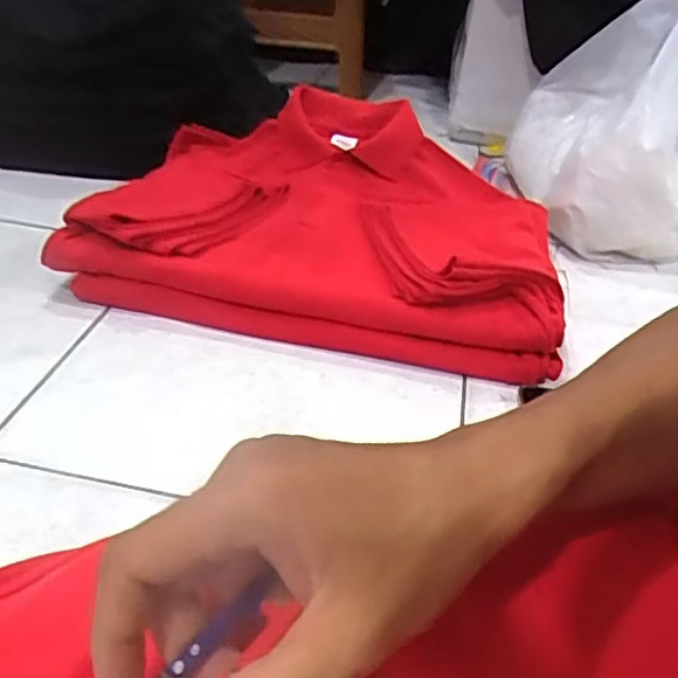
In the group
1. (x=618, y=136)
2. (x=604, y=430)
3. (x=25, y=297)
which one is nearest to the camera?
(x=604, y=430)

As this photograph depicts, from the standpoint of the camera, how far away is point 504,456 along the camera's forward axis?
0.235 metres

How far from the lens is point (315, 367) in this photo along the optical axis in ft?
2.288

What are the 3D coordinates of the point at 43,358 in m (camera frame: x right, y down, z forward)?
(-0.296, 0.019, 0.683)

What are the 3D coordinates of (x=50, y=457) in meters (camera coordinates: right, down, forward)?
(-0.240, 0.099, 0.567)

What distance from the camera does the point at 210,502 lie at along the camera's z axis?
207mm

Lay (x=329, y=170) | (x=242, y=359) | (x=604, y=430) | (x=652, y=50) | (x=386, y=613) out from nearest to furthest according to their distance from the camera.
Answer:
(x=386, y=613)
(x=604, y=430)
(x=242, y=359)
(x=329, y=170)
(x=652, y=50)

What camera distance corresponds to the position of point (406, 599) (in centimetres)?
20.3

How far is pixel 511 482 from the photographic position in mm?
228

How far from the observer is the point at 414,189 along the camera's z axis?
2.775 feet

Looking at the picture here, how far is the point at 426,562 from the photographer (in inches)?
8.14

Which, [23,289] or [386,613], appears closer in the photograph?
[386,613]

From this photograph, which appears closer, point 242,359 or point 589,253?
point 242,359

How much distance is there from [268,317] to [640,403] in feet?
1.605

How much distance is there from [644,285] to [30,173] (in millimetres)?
908

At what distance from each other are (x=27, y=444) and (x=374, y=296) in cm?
35.8

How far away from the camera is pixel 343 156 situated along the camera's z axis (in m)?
0.843

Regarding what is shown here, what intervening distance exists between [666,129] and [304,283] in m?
0.558

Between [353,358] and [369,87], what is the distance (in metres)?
1.085

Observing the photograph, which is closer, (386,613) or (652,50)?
(386,613)

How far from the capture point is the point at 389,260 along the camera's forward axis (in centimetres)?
72.5

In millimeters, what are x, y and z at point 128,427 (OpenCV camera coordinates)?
(-189, 79, 612)
